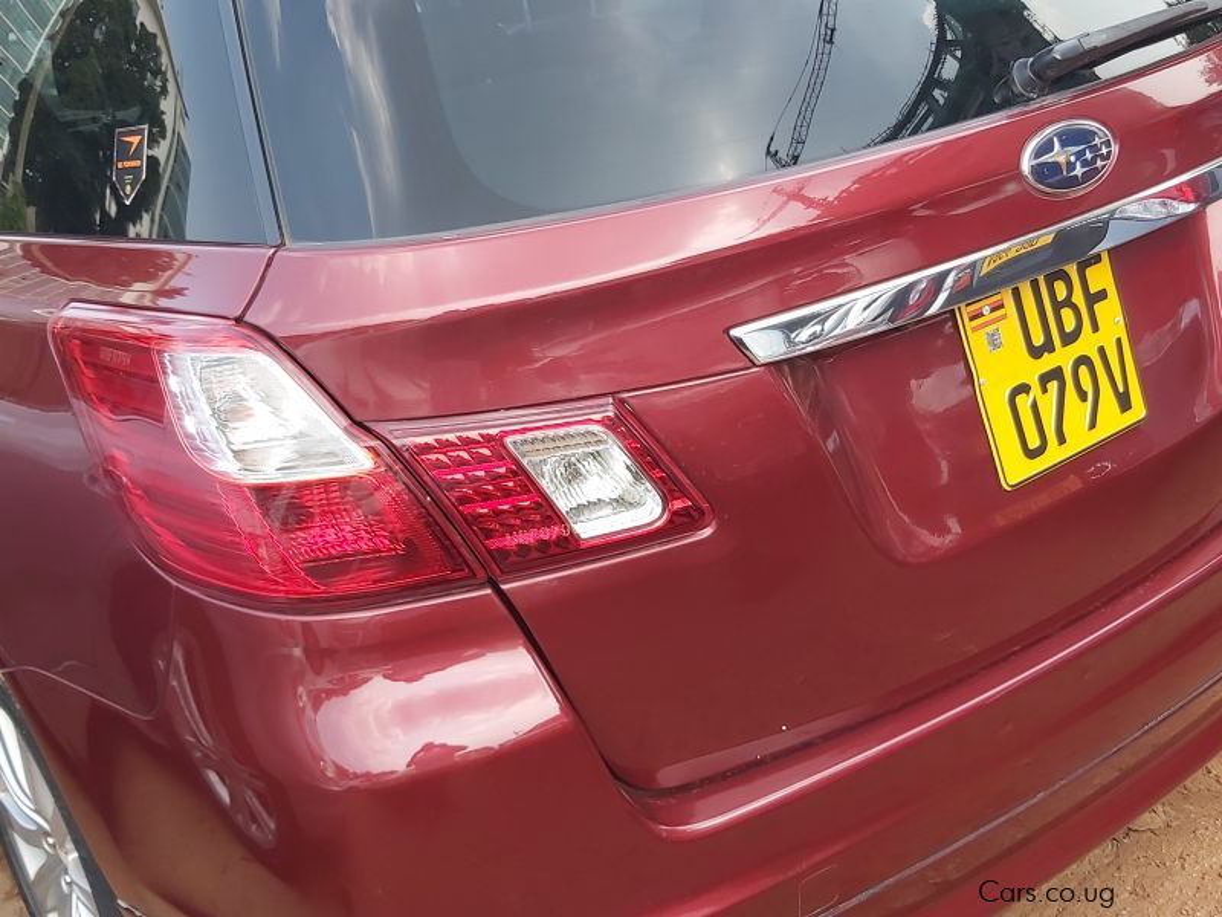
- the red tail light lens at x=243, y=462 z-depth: 142cm
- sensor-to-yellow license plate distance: 158cm
